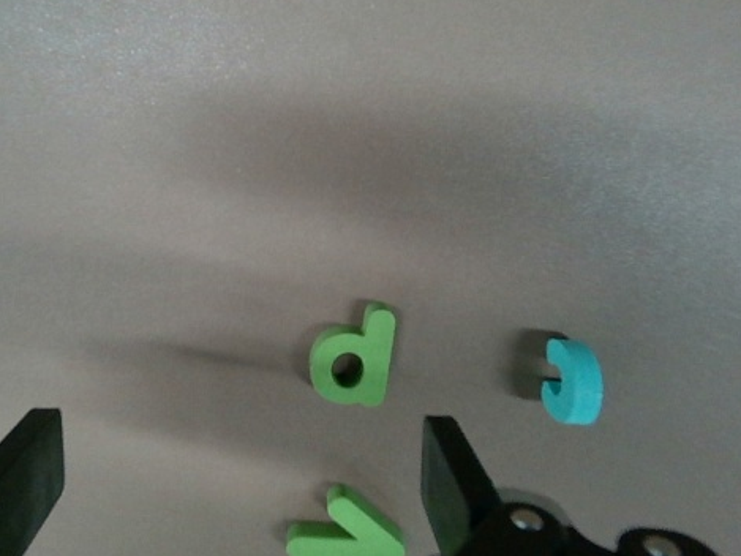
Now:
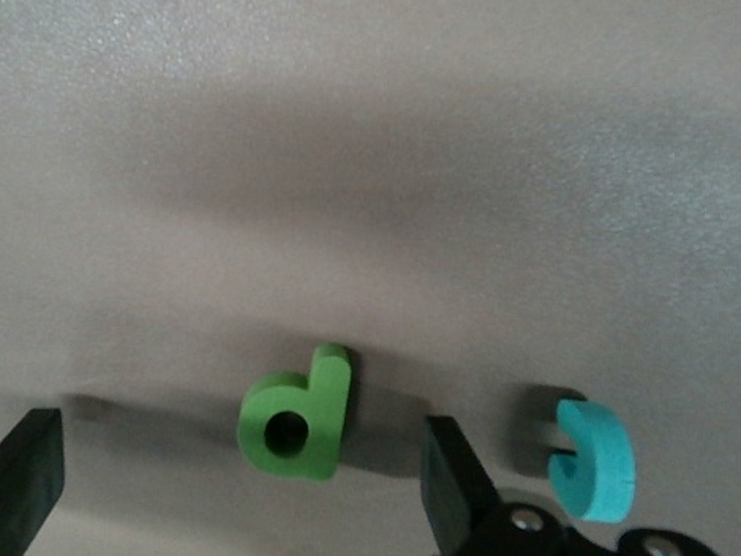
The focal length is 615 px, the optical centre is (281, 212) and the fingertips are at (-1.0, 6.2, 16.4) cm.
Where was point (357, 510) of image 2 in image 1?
[401, 428]
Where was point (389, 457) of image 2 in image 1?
[422, 385]
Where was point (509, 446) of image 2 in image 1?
[511, 375]
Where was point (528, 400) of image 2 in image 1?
[524, 340]
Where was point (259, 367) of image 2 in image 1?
[319, 317]
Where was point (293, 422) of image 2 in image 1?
[351, 360]
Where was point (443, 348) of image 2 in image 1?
[460, 303]
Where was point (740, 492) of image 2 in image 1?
[682, 403]
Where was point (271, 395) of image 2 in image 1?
[335, 341]
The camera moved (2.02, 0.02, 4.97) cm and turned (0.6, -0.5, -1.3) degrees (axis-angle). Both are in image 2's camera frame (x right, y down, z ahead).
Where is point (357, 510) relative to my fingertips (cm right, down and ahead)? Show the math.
Same point in image 1: (401, 428)
Lens distortion: small
Corrected for the turn = (401, 428) rotated by (-0.6, 0.5, 1.3) degrees = (402, 438)
Disparity in y = 438 - 510 = -72 px
Pixels from centre = 438 - 212 = 226 px
Depth = (focal length * move down - pixels from centre * move ahead) / disparity = (615 * 0.02 - 226 * 4.97) / (-72) = (12.3 - 1123.22) / (-72) = -1110.92 / (-72) = 15.4 cm
Right of the camera = (x - centre x) * depth / focal length = (357 - 281) * 15.4 / 615 = 1.9 cm
Down from the camera = (y - centre y) * depth / focal length = (510 - 212) * 15.4 / 615 = 7.5 cm
From the fingertips = (right, down, depth) - fingertips = (1.9, 7.5, 15.4) - (-1.0, 6.2, 16.4) = (2.9, 1.3, -1.0) cm
Between the fingers? maybe
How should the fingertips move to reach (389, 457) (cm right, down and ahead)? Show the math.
Same point in image 1: (422, 385)
Lens distortion: small
Corrected for the turn = (422, 385) rotated by (-0.6, 0.5, 1.3) degrees = (424, 396)
Disparity in y = 396 - 457 = -61 px
Pixels from centre = 396 - 212 = 184 px
Depth = (focal length * move down - pixels from centre * move ahead) / disparity = (615 * 0.02 - 184 * 4.97) / (-61) = (12.3 - 914.48) / (-61) = -902.18 / (-61) = 14.8 cm
Right of the camera = (x - centre x) * depth / focal length = (389 - 281) * 14.8 / 615 = 2.6 cm
Down from the camera = (y - centre y) * depth / focal length = (457 - 212) * 14.8 / 615 = 5.9 cm
From the fingertips = (right, down, depth) - fingertips = (2.6, 5.9, 14.8) - (-1.0, 6.2, 16.4) = (3.6, -0.3, -1.6) cm
Between the fingers? maybe
